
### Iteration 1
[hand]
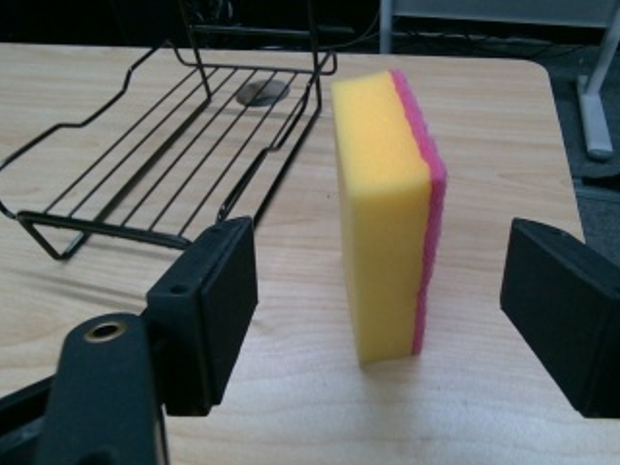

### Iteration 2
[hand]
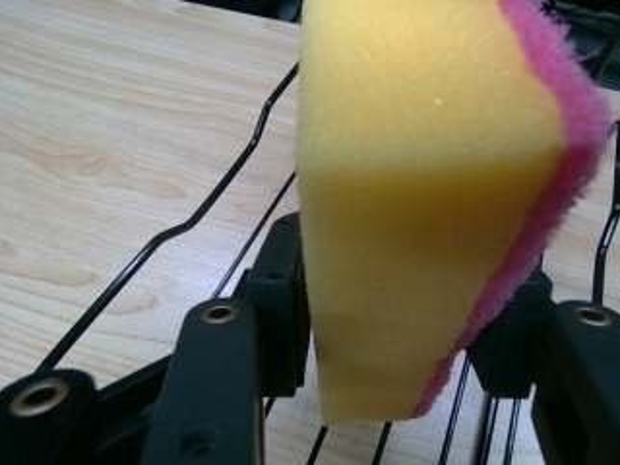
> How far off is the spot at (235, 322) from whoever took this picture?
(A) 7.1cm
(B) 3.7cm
A
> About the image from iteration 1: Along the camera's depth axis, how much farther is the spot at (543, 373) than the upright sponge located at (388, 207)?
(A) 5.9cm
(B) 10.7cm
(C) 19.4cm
A
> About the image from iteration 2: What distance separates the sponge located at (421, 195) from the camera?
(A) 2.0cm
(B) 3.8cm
B
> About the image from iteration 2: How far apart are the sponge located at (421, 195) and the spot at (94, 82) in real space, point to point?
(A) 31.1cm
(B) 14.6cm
A
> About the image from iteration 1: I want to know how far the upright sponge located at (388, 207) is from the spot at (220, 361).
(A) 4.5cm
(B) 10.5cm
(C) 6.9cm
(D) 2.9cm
C
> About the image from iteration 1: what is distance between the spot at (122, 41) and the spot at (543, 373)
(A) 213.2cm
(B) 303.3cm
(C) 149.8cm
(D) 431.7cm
C
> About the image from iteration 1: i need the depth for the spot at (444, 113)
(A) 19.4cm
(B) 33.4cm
B
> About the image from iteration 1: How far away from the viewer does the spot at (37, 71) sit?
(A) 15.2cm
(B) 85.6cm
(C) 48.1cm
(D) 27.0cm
C
